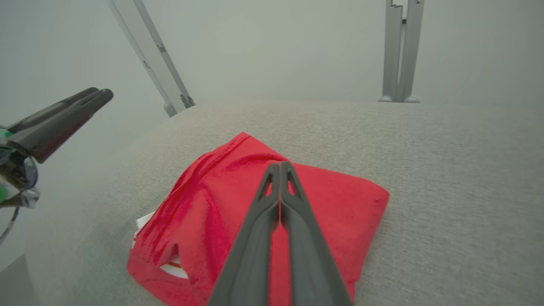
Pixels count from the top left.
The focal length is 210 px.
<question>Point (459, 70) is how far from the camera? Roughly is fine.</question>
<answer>about 480 millimetres</answer>
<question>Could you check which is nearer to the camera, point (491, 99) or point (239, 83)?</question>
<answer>point (491, 99)</answer>
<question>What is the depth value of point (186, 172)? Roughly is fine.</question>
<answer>about 250 millimetres</answer>
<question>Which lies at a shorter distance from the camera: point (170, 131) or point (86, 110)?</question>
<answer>point (86, 110)</answer>
